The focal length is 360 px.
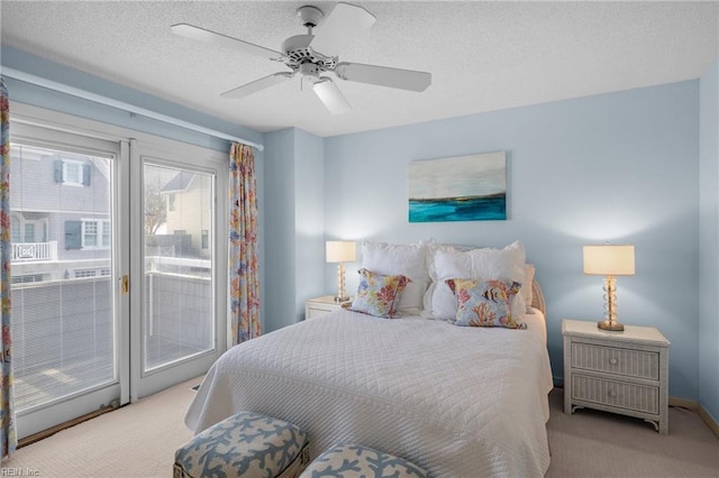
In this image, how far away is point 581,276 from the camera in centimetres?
307

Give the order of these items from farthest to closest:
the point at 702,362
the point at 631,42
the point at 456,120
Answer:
the point at 456,120 → the point at 702,362 → the point at 631,42

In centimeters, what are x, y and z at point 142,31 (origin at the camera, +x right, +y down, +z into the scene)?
(-123, -117, 206)

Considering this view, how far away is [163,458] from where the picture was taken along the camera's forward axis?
2.18 metres

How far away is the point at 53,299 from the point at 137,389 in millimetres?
975

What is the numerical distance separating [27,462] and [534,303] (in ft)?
11.9

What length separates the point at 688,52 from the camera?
230 centimetres

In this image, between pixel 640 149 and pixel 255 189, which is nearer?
pixel 640 149

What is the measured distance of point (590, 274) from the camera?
2.71 meters

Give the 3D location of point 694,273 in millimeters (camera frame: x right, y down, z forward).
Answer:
(2516, 257, 2730)

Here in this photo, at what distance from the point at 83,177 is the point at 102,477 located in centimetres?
198

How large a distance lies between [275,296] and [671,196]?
3697mm

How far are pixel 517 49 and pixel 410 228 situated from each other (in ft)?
6.34

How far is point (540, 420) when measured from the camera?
5.46 ft

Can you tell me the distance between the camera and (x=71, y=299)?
263 centimetres

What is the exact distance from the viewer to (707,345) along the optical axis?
2598 mm

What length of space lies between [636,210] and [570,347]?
1240mm

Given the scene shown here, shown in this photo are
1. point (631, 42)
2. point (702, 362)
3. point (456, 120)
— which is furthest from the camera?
point (456, 120)

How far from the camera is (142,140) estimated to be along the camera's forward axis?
2.94 meters

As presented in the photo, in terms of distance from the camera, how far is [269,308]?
13.5ft

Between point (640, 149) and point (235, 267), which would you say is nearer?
point (640, 149)

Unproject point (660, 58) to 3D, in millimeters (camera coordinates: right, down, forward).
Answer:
(1968, -1181, 2383)

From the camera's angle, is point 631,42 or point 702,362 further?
point 702,362
